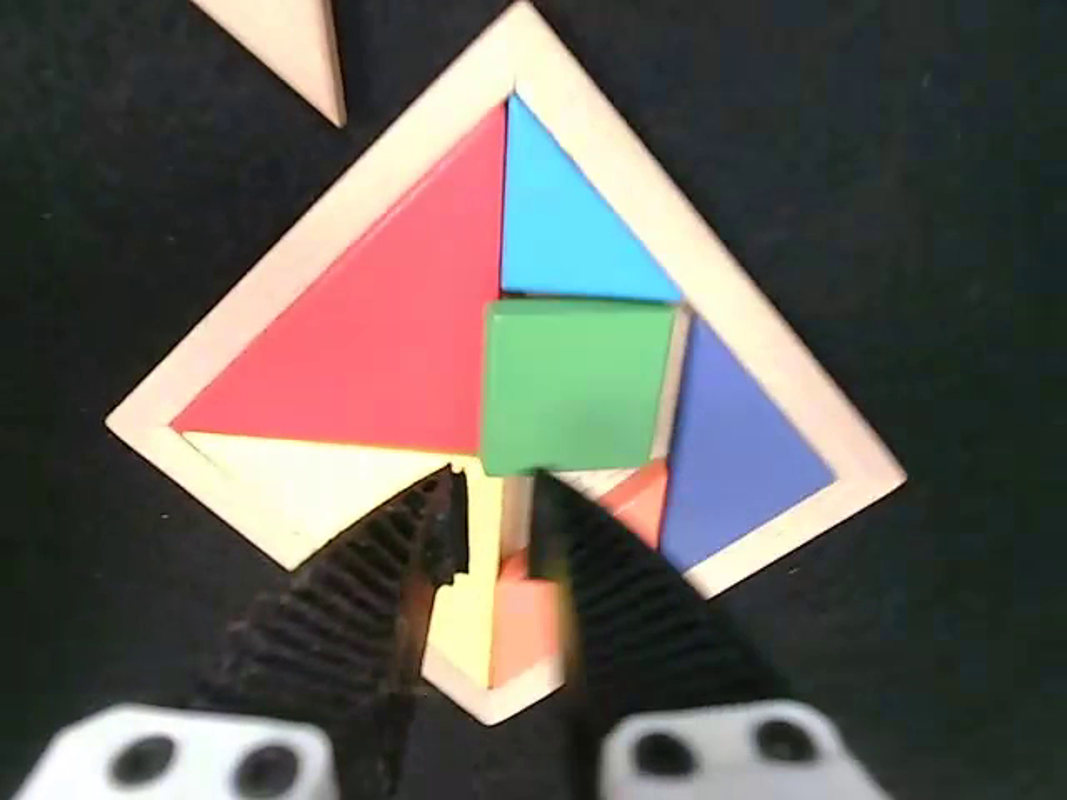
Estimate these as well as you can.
### What width must the gripper clear to close on the green square near (x=576, y=384)?
roughly 41 mm

